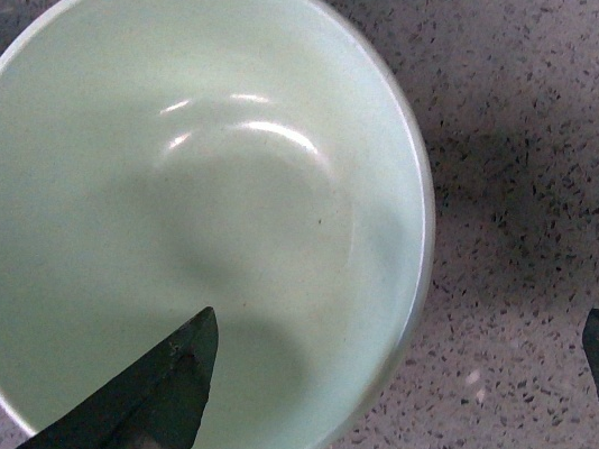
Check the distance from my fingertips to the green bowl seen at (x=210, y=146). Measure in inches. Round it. 4 inches
